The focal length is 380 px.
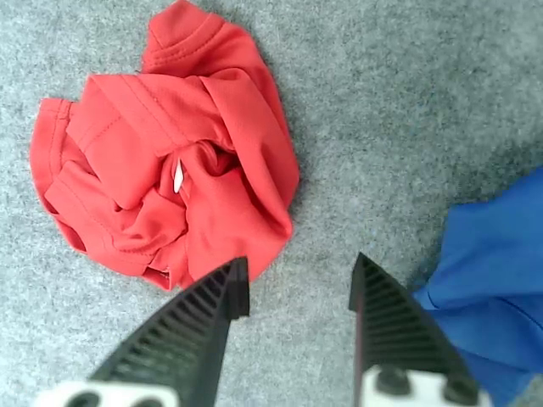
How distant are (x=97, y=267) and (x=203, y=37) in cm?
16.6

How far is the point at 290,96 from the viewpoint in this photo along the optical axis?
0.782 feet

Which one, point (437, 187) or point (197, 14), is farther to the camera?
point (437, 187)

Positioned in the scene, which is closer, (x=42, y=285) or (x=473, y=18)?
(x=473, y=18)

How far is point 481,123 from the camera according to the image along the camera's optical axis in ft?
0.771

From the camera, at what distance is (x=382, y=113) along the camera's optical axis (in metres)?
0.238

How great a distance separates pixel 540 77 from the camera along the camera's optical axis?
0.230 metres

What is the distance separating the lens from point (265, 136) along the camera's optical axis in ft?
0.633

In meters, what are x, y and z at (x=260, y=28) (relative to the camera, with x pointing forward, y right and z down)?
(0.235, -0.006, -0.108)

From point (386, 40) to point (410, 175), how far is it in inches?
3.29

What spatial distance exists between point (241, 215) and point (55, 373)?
20.1 centimetres

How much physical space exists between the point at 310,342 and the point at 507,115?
0.621 feet

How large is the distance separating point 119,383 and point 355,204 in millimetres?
191

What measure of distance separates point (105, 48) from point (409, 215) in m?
0.219

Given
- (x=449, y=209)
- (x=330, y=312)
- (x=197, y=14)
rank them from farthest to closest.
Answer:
(x=330, y=312) > (x=449, y=209) > (x=197, y=14)

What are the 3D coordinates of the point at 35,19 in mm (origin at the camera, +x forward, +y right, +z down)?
(242, -149, -118)

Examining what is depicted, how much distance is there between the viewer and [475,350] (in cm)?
22.6

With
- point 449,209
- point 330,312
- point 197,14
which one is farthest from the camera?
point 330,312

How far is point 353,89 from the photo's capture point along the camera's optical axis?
237 mm

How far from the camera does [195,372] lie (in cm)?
8.2

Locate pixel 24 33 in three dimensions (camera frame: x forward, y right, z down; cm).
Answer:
(24.4, -15.7, -10.9)

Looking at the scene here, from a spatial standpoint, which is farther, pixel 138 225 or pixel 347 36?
pixel 347 36

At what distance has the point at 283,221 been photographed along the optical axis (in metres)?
0.200
